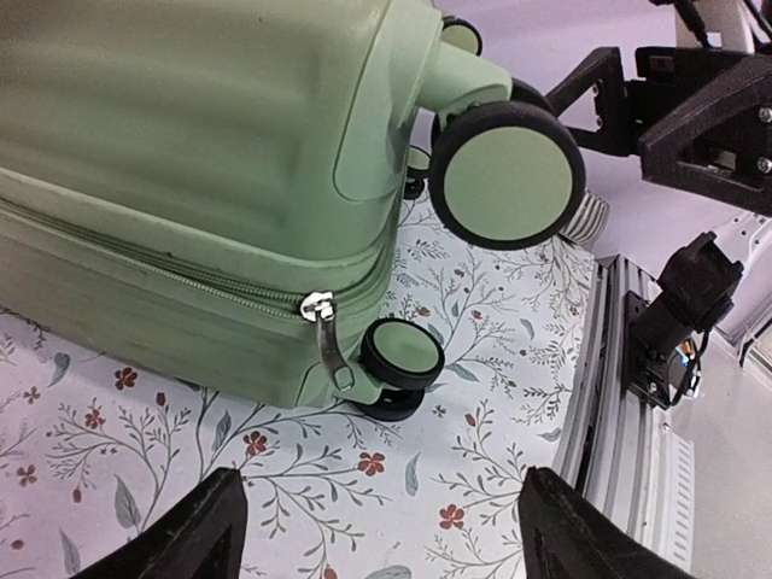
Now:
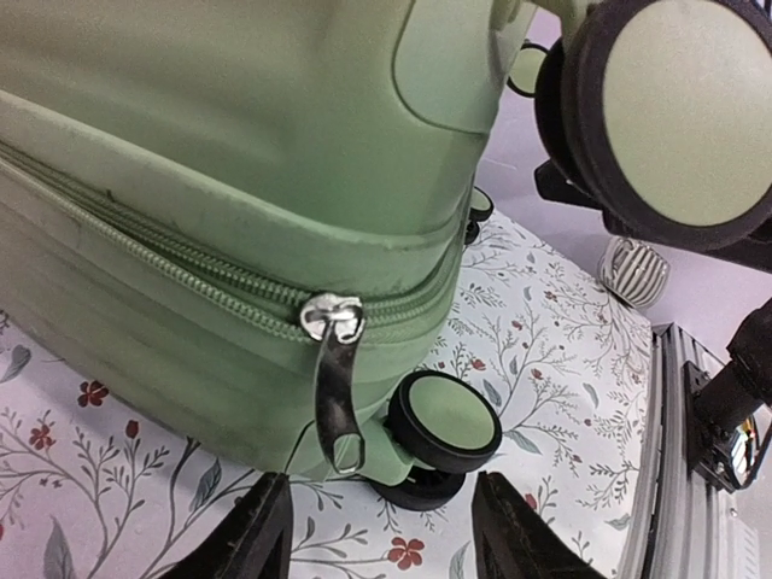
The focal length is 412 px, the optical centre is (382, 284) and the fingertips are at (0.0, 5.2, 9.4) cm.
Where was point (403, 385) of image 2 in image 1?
[368, 333]
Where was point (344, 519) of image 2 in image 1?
[323, 442]
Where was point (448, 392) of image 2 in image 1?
[401, 332]
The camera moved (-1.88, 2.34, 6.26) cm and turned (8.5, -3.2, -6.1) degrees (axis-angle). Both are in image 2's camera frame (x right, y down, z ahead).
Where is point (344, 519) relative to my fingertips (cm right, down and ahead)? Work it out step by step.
Match in image 1: (323, 442)
Lens distortion: too large to triangulate
Estimated depth: about 16.7 cm
Right of the camera: about -1.7 cm
Down from the camera: about 10.8 cm
From the fingertips = (right, down, depth) - fingertips = (-1.7, 10.8, 16.7) - (0.0, 5.2, 9.4) = (-1.7, 5.6, 7.3) cm
Between the fingers? no
